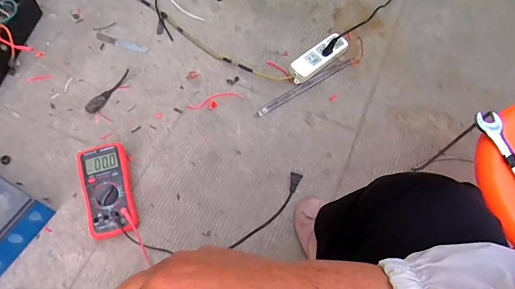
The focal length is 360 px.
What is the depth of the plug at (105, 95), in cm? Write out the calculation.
Edge pixels: (86, 111), (129, 71)
Actual size ≈ 14.0 cm
Apparent size = √((129 − 86)² + (111 − 71)²) = 59 px
Depth = focal length × actual size ÷ apparent size = 360 × 14.0 ÷ 59 = 85.4 cm
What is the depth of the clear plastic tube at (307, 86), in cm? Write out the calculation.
Edge pixels: (256, 114), (349, 59)
Actual size ≈ 26.5 cm
Apparent size = √((349 − 256)² + (114 − 59)²) = 108 px
Depth = focal length × actual size ÷ apparent size = 360 × 26.5 ÷ 108 = 88.3 cm
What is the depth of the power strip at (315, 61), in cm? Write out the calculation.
Edge pixels: (292, 76), (345, 38)
Actual size ≈ 16.4 cm
Apparent size = √((345 − 292)² + (76 − 38)²) = 65 px
Depth = focal length × actual size ÷ apparent size = 360 × 16.4 ÷ 65 = 90.8 cm
